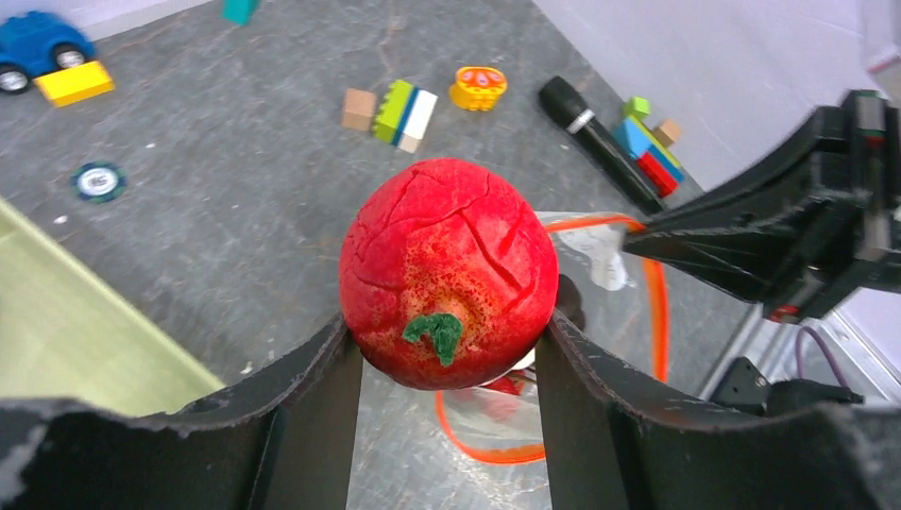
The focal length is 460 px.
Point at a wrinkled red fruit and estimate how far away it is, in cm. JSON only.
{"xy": [448, 257], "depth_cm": 10.6}
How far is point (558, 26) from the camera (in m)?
0.676
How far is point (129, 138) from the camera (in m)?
0.428
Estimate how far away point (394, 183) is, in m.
0.122
